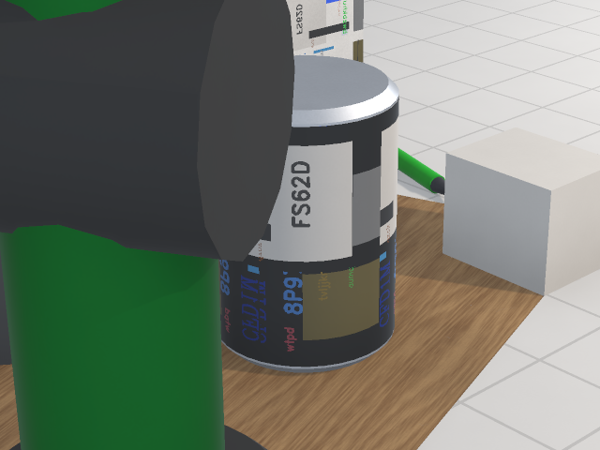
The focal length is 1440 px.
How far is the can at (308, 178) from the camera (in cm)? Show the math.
Physical span ~ 12.7 cm
Edges: (305, 372), (311, 55)
Span in the image = sqrt((311 - 305)**2 + (372 - 55)**2) = 317 px
Depth = focal length * physical span / span in the image = 1440 * 12.7 / 317 = 57.7 cm
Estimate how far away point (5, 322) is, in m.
0.570
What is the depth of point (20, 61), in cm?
34.8
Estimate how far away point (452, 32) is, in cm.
99.5
